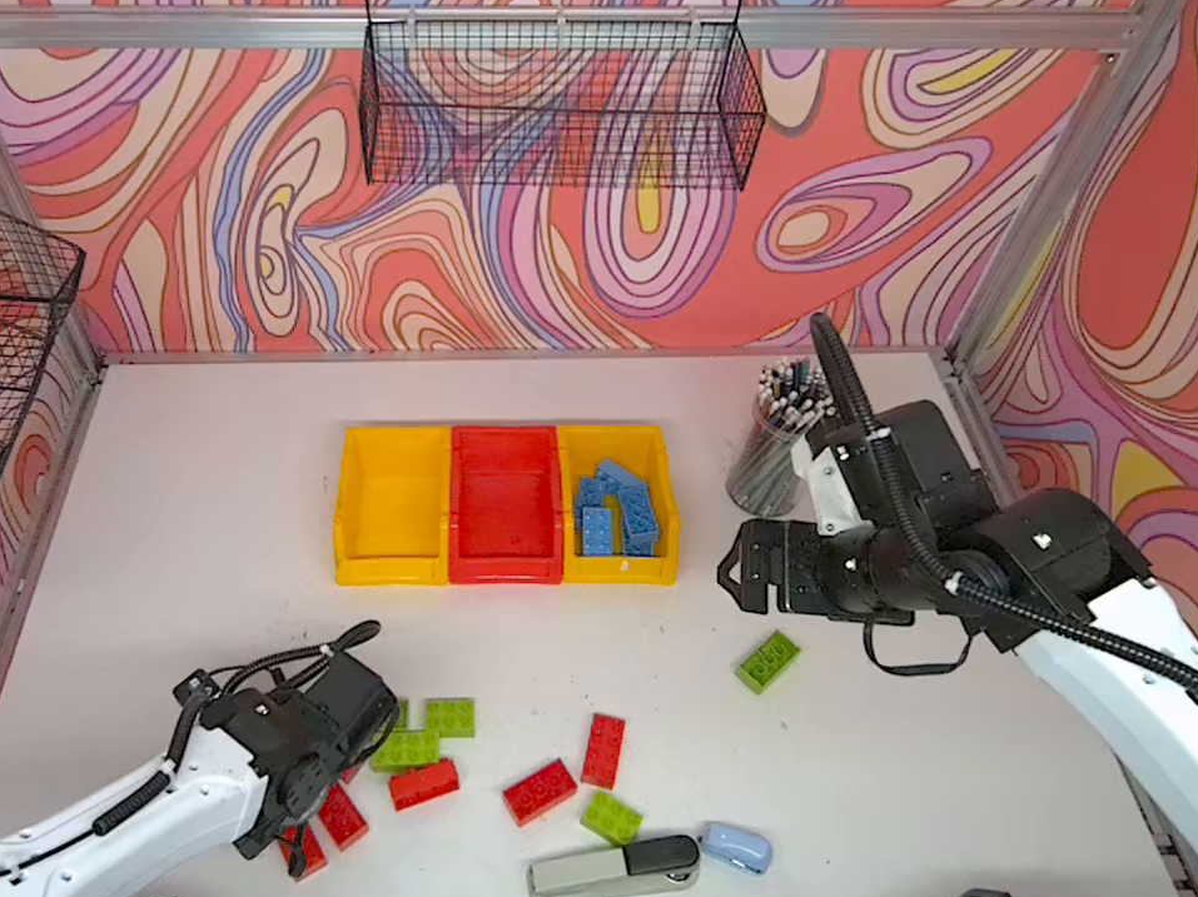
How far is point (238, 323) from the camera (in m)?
1.245
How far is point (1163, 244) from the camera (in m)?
0.897
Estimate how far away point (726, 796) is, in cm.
86.4
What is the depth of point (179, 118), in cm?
102.6
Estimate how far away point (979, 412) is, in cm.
124.8
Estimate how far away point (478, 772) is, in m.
0.877
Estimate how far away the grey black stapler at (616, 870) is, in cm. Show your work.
Edges: (528, 887), (704, 854)
Physical size ~ 15.4 cm
Size in pixels = sqrt((704 - 528)**2 + (887 - 854)**2) = 179 px
Focal length ~ 920 px
Distance from the camera = focal length * physical size / size in pixels = 920 * 15.4 / 179 = 79.2 cm
